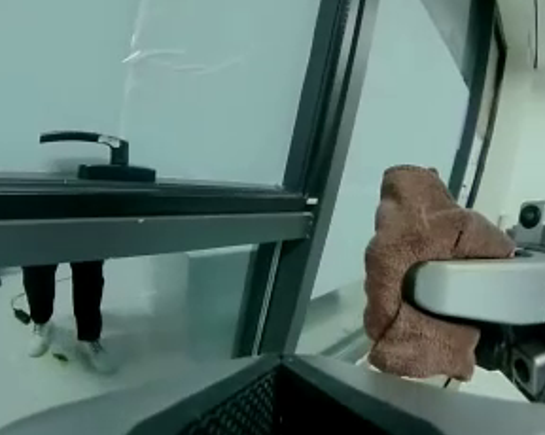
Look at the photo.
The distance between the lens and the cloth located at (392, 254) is 145 mm.
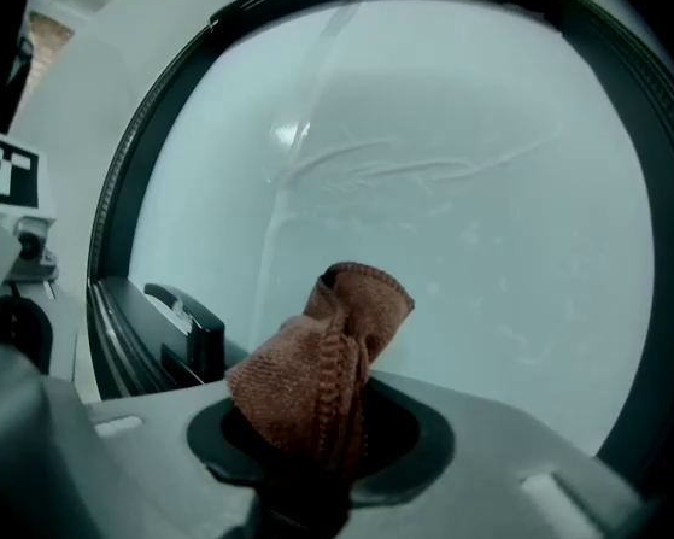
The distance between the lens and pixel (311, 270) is 131 mm.
